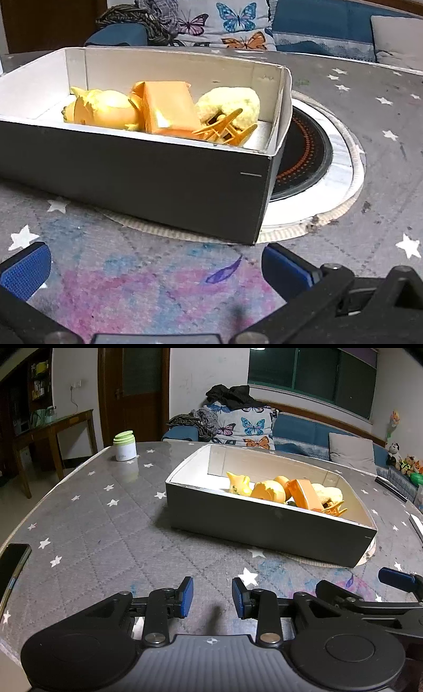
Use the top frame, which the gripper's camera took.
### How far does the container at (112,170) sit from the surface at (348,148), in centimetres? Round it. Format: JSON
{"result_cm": 25}

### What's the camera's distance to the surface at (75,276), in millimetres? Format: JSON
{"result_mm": 186}

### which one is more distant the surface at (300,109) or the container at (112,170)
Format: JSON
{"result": "surface at (300,109)"}

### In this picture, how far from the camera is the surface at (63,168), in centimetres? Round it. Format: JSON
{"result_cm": 22}

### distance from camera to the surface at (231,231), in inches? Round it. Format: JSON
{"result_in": 8}

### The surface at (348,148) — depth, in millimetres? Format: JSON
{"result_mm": 329}

